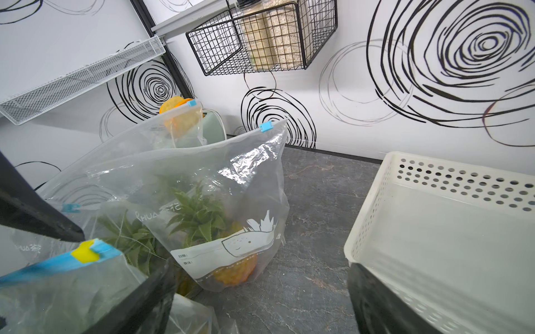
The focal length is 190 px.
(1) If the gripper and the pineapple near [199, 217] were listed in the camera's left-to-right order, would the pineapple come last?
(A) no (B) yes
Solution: (A) no
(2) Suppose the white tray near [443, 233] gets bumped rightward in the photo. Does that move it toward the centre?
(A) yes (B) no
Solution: (B) no
